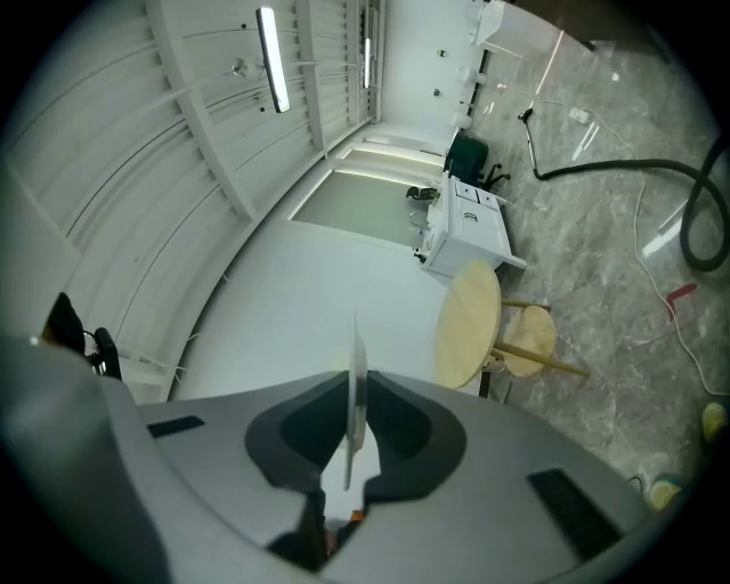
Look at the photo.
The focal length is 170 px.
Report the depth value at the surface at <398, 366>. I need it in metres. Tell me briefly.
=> About 1.23 meters from the camera.
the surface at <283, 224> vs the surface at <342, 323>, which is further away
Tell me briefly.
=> It's the surface at <283, 224>.
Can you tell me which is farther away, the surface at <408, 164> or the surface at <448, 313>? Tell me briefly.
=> My answer is the surface at <408, 164>.
